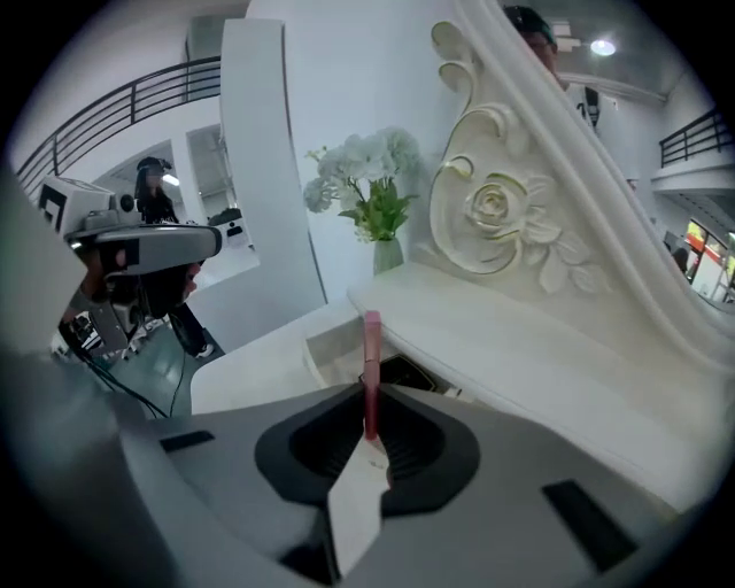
Operator: If you measured from the camera, would point (481, 396) or the drawer seen at (332, 341) be closer?
Robot: Point (481, 396).
Operator: How far is point (422, 253) from me, looking through this camera? Roughly is fine.
Robot: 0.25 metres.
Operator: I want to know how far the drawer seen at (332, 341) is from point (422, 253). Roughly is fine.
Robot: 0.18 metres.
Operator: Report the depth value at point (438, 337). Roughly is fine.
Robot: 0.14 metres.
Operator: Need depth of point (521, 306) from the camera. Roughly is fine.
Robot: 0.16 metres.
Operator: Determine whether point (376, 301) is positioned farther from the camera than point (443, 277). Yes or no?
Robot: No.
